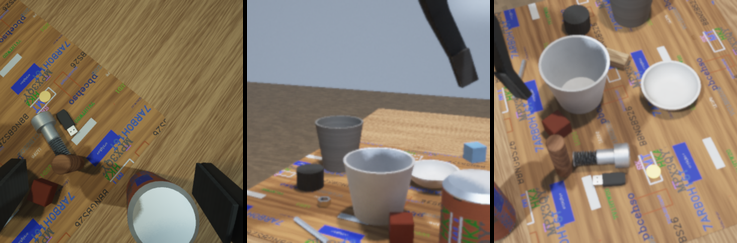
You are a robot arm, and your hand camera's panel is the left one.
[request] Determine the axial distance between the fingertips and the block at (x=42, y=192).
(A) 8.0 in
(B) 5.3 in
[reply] (B) 5.3 in
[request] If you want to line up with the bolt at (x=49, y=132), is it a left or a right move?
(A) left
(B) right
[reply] (A) left
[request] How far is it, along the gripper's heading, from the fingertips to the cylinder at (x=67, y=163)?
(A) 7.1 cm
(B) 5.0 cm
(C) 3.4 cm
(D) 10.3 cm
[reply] (D) 10.3 cm
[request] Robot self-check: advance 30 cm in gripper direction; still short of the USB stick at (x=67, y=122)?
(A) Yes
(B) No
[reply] (B) No
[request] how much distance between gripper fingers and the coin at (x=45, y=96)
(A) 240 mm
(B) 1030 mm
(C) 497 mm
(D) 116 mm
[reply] (A) 240 mm
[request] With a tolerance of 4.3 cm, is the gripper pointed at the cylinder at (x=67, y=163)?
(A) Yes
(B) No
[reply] (B) No
